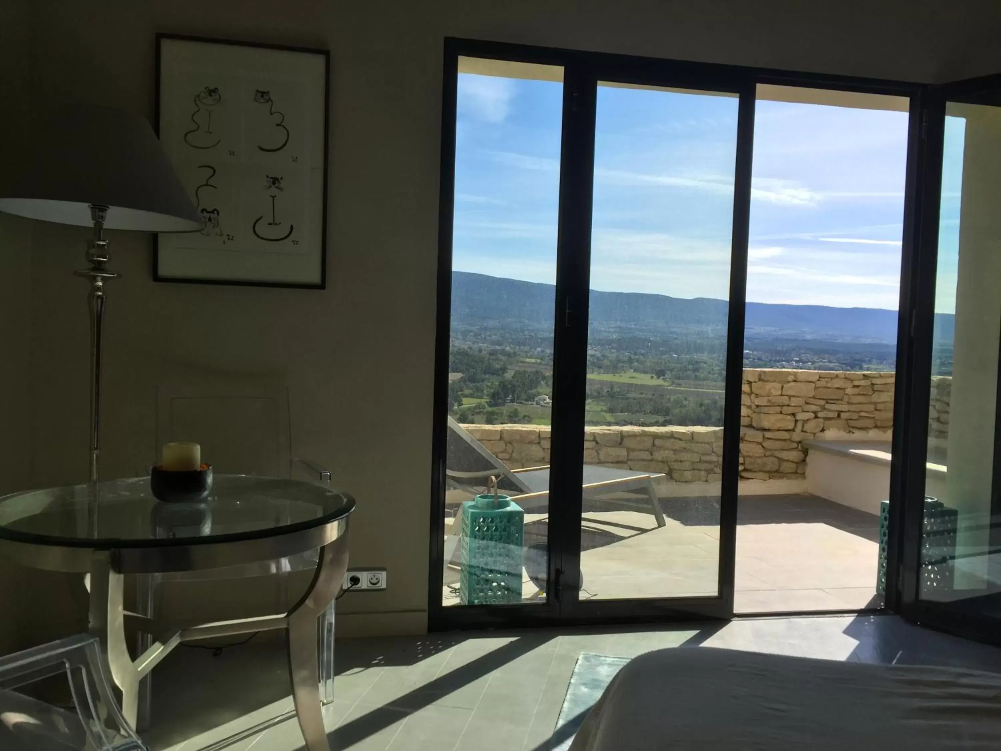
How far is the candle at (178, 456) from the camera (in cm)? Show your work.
Opposite edges: (161, 456), (201, 456)
True size: about 9.5 cm
Size in the image = 201 - 161 = 40 px
Focal length: about 770 px
Depth = focal length * true size / size in the image = 770 * 9.5 / 40 = 182.9 cm
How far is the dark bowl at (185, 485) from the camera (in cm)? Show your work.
Opposite edges: (150, 484), (212, 483)
True size: about 14.9 cm
Size in the image = sqrt((212 - 150)^2 + (484 - 483)^2) = 62 px
Depth = focal length * true size / size in the image = 770 * 14.9 / 62 = 185.0 cm
